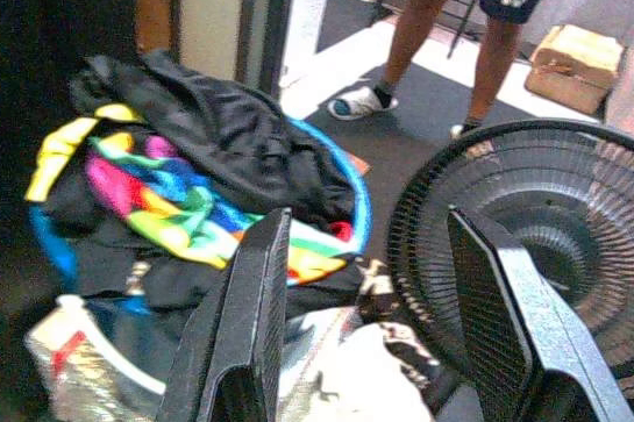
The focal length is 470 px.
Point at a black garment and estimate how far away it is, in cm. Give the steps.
Location: (264, 164)
Edges: (95, 57), (351, 211)
Size in the image = √((351 - 95)² + (211 - 57)²) = 299 px
Physical size ≈ 30.0 cm
Depth = focal length · physical size / size in the image = 470 · 30.0 / 299 = 47.2 cm
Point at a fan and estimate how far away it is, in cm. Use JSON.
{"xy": [595, 201], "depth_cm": 48.1}
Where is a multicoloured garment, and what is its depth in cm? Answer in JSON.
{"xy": [166, 201], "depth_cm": 37.7}
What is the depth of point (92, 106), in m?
0.469
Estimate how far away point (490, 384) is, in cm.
8.5
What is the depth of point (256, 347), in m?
0.072
